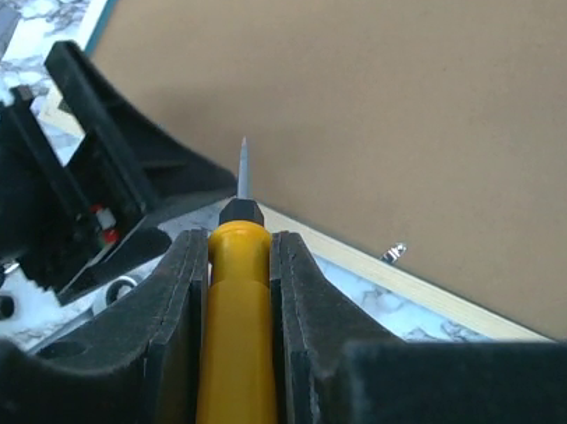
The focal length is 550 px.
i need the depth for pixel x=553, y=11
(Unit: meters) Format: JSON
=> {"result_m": 0.365}
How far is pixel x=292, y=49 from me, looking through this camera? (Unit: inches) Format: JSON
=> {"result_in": 16.1}
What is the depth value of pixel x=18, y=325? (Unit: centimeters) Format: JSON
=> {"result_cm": 45.3}
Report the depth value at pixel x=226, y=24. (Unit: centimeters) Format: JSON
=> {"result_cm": 42.5}
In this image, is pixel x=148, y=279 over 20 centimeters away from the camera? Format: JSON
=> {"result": false}
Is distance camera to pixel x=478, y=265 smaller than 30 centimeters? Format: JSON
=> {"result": false}
